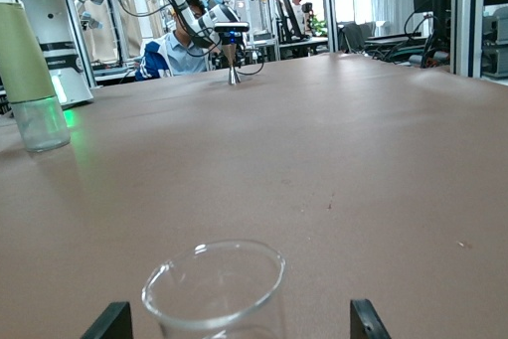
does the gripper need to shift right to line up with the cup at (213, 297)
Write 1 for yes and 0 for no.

0

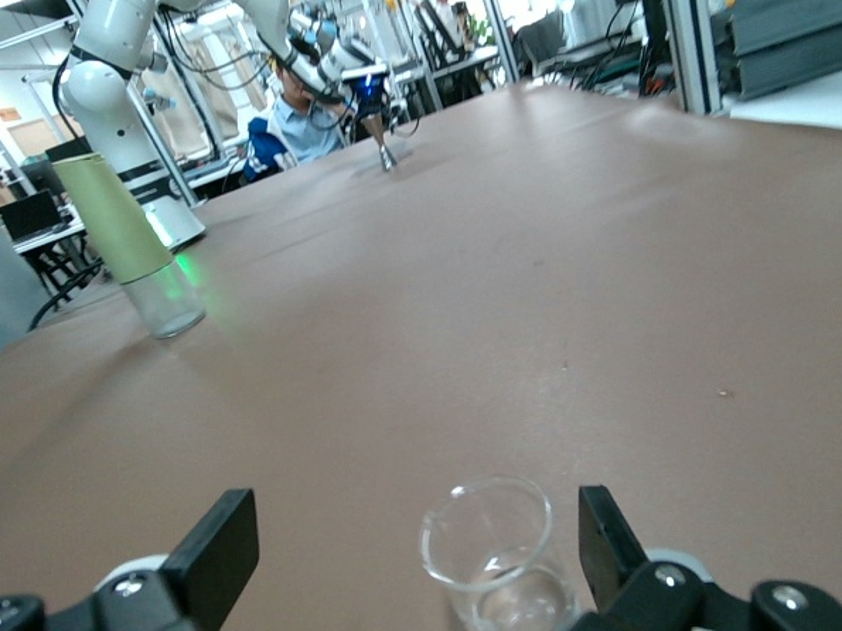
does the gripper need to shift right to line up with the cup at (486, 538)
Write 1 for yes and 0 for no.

1

